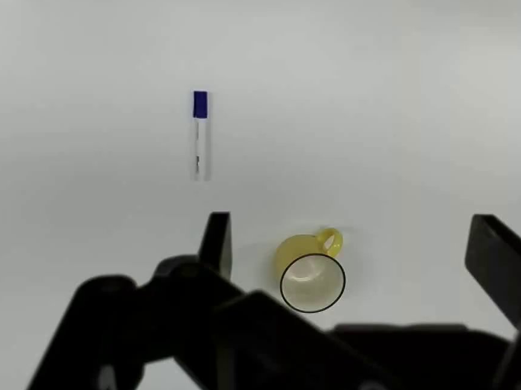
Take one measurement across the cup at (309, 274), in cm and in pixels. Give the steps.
True size ≈ 11.6 cm
Opposite edges: (307, 235), (312, 311)
Size in pixels = √((312 - 307)² + (311 - 235)²) = 76 px
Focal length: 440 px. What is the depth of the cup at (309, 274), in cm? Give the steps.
Depth = focal length · true size / size in pixels = 440 · 11.6 / 76 = 67.2 cm
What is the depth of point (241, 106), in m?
0.638
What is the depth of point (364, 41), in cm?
63.6
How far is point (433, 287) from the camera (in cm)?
76.4
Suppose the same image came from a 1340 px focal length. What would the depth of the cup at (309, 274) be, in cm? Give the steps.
Depth = focal length · true size / size in pixels = 1340 · 11.6 / 76 = 204.5 cm
